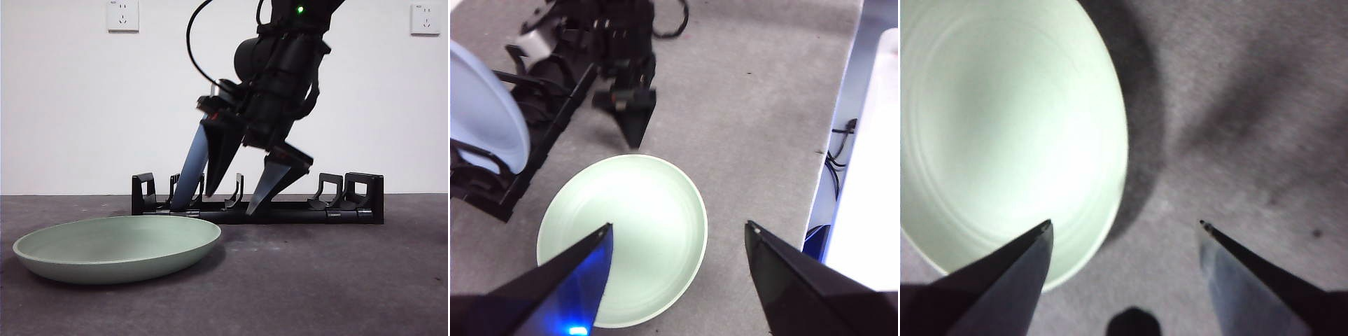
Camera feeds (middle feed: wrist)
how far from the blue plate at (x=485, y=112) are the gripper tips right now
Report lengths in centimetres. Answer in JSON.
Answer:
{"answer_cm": 37.6}
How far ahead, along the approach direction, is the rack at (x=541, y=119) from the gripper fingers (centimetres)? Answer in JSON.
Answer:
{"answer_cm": 35.5}
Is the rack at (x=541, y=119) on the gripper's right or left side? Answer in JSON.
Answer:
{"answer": "left"}
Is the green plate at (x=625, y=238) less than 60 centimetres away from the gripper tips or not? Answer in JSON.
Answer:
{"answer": true}
